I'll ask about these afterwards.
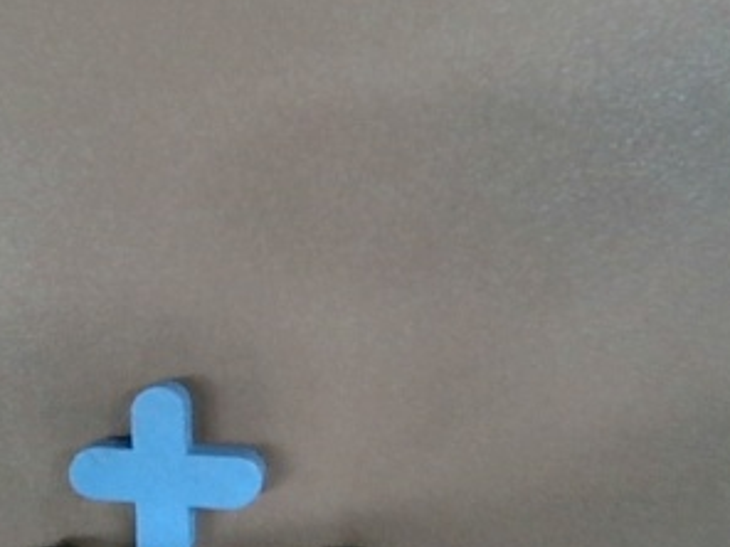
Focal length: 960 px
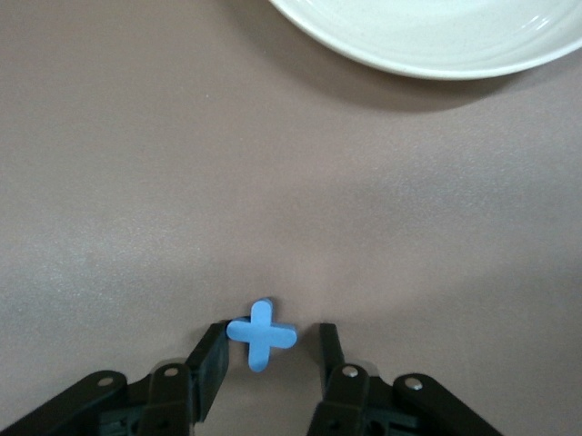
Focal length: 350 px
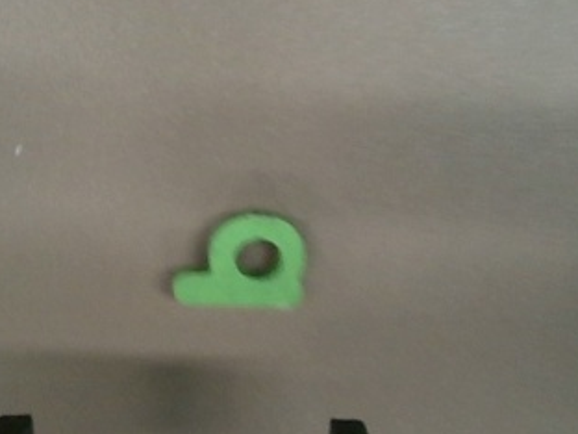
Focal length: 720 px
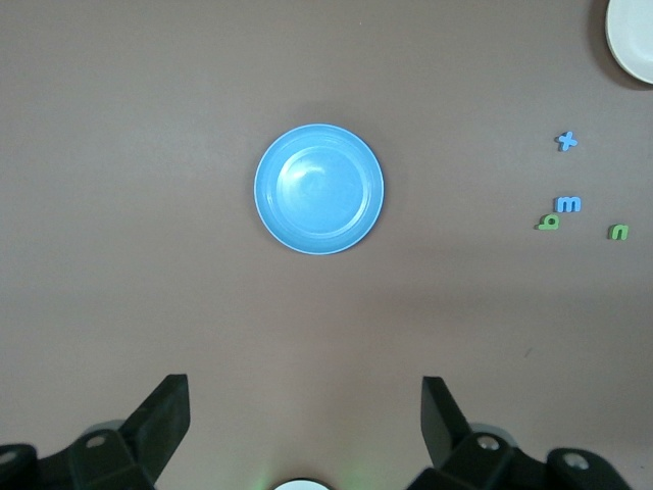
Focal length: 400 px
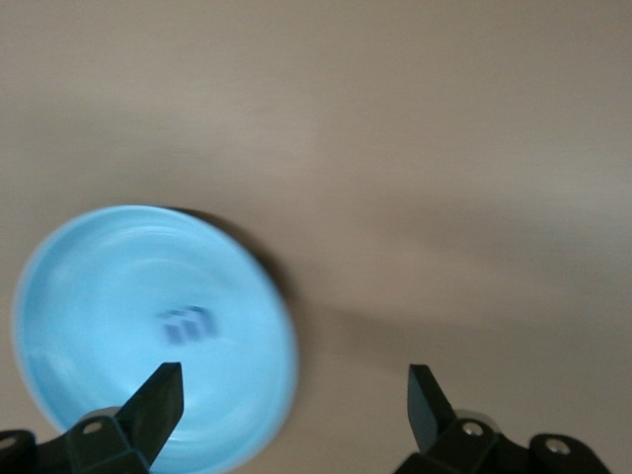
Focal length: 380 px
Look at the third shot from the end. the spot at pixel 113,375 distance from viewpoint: 19 centimetres.
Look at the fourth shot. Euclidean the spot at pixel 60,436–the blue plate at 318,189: 63 centimetres.
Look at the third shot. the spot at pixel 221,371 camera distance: 19 centimetres.
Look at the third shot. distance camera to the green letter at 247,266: 18 centimetres.
